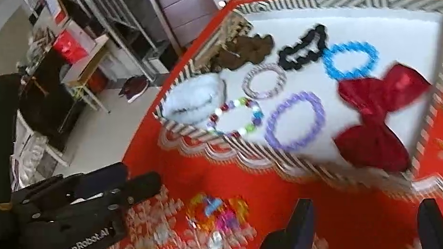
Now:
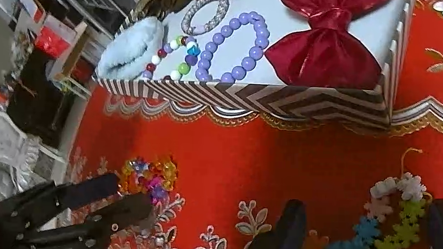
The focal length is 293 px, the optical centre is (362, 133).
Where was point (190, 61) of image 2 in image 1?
[256, 123]
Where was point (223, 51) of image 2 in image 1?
[285, 120]
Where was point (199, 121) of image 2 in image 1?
[267, 173]
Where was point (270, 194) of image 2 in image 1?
[328, 231]
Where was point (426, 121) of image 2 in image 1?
[434, 191]
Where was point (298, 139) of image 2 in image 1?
[349, 197]
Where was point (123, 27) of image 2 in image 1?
[180, 72]
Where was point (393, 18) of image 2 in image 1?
[417, 116]
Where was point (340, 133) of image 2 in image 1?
[378, 195]
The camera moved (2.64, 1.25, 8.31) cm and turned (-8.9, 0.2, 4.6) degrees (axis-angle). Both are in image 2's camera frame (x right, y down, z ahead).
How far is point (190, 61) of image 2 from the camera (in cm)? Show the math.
Same point in image 1: (256, 123)
Lens distortion: too large to triangulate
Depth ≈ 20.4 cm
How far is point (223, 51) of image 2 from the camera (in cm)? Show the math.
Same point in image 1: (285, 120)
Lens distortion: too large to triangulate
Depth ≈ 20.2 cm
